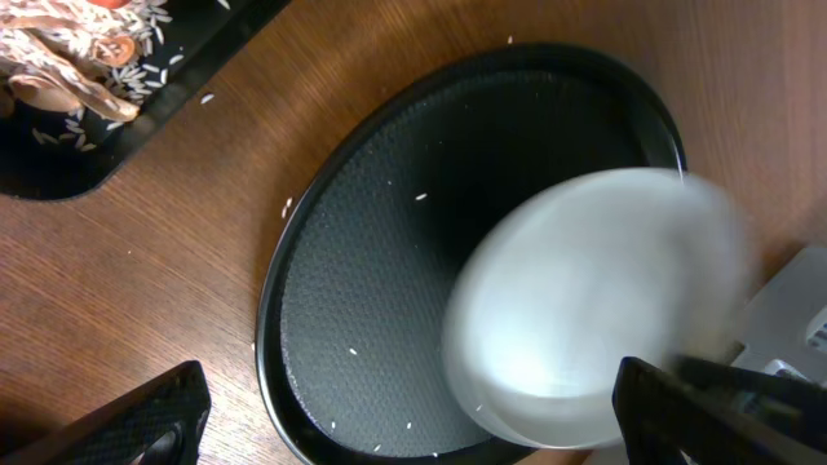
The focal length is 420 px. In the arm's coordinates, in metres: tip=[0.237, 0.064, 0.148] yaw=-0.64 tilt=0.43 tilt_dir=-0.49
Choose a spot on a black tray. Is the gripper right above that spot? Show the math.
Black tray: pixel (47, 173)
Spot straight below the gripper: (300, 200)
Offset right in the image ≈ -0.099 m
Offset up in the image ≈ 0.025 m
Image right, in the arm's axes = (cos(yaw), sin(yaw)) = (cos(-0.64), sin(-0.64)) = (0.802, -0.597)
Image up, in the arm's axes = (-sin(yaw), cos(yaw)) = (0.597, 0.802)
Move = offset right · image right + offset up · image up = -0.099 · (0.802, -0.597) + 0.025 · (0.597, 0.802) = (-0.064, 0.079) m
Target = tip + move = (0.237, 0.064) + (-0.064, 0.079) = (0.173, 0.143) m
Length of the move = √((-0.064)² + 0.079²) = 0.102 m
Lined up (within 0.02 m)? 0.102 ≥ 0.02, so no
